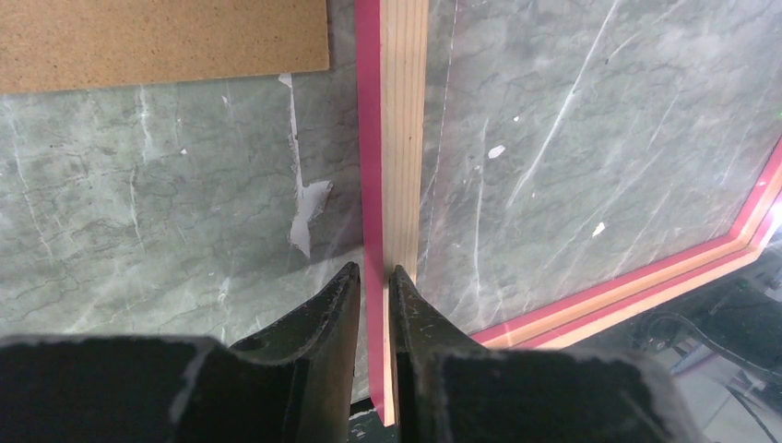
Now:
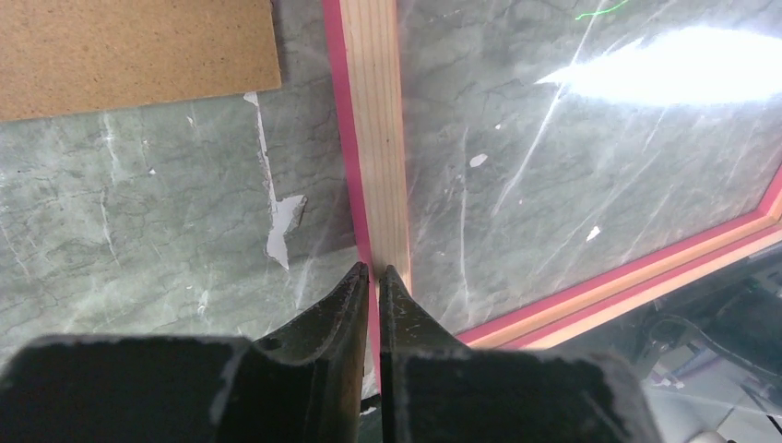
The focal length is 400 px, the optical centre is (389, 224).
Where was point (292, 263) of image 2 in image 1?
[314, 251]
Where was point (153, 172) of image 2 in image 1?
[184, 151]
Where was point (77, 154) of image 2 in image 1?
[111, 130]
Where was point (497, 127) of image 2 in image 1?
[515, 119]
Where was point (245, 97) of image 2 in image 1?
[280, 78]
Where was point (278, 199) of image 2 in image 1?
[305, 184]
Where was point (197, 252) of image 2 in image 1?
[222, 237]
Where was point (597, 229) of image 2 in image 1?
[602, 225]
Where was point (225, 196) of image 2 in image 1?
[253, 179]
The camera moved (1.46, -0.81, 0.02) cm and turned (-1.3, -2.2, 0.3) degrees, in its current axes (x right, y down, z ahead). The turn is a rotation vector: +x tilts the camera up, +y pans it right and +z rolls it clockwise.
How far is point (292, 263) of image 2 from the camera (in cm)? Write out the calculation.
In image 1: (314, 251)
Lens distortion: small
Corrected for the turn = (314, 251) rotated by (1.3, 2.2, -0.3) degrees = (330, 242)
Shift in x = 330 − 292 = 38 px
Pixels from centre = 330 − 389 = -59 px
Depth = (focal length × move right − pixels from centre × move ahead) ÷ shift = (400 × 1.46 − (-59) × 0.02) ÷ 38 = (584 − (-1.18)) ÷ 38 = 585.18 ÷ 38 = 15.4 cm
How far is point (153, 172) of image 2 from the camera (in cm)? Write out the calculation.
In image 1: (184, 151)
Lens distortion: small
Corrected for the turn = (184, 151) rotated by (1.3, 2.2, -0.3) degrees = (202, 144)
Shift in x = 202 − 153 = 49 px
Pixels from centre = 202 − 389 = -187 px
Depth = (focal length × move right − pixels from centre × move ahead) ÷ shift = (400 × 1.46 − (-187) × 0.02) ÷ 49 = (584 − (-3.74)) ÷ 49 = 587.74 ÷ 49 = 12.0 cm
